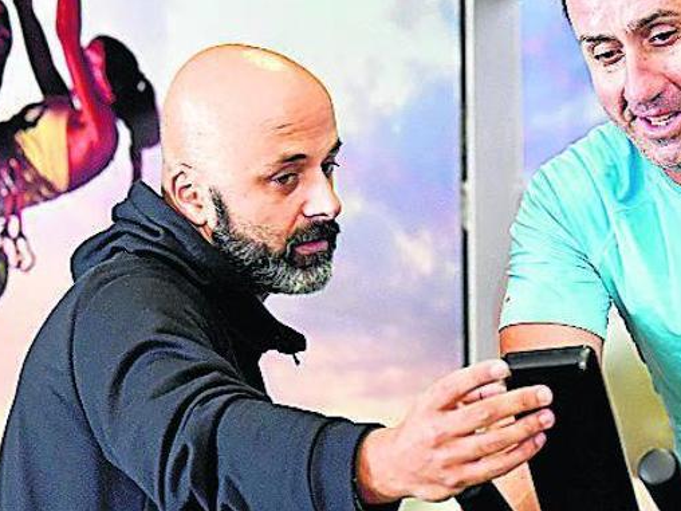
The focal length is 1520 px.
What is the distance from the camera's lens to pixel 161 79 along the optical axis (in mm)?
2914

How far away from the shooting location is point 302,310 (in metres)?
3.14

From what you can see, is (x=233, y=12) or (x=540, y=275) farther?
(x=233, y=12)

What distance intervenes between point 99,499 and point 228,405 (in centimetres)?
37

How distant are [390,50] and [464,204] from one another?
0.42 m

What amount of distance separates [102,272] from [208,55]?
47cm

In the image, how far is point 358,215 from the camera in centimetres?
330

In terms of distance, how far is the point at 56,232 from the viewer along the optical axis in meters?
2.73

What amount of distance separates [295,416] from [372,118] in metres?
2.07

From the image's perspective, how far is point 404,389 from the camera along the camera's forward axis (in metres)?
3.39

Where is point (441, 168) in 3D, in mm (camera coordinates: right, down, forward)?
(235, -203, 3533)

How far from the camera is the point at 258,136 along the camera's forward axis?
76.3 inches

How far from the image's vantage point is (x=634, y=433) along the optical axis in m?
3.36

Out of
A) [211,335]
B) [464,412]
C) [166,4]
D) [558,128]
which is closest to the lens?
[464,412]

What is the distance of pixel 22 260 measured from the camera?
8.76 ft

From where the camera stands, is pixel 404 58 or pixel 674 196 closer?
pixel 674 196

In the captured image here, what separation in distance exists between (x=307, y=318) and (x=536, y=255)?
2.98 ft

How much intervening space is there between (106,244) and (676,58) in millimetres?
821

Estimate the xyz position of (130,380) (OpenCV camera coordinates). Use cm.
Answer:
(-20, 12, 148)

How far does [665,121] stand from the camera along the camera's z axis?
6.91 ft

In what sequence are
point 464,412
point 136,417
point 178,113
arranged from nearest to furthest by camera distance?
point 464,412 < point 136,417 < point 178,113

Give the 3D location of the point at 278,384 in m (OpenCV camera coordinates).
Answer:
(-0.13, 0.26, 3.07)

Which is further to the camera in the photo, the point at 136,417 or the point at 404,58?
the point at 404,58
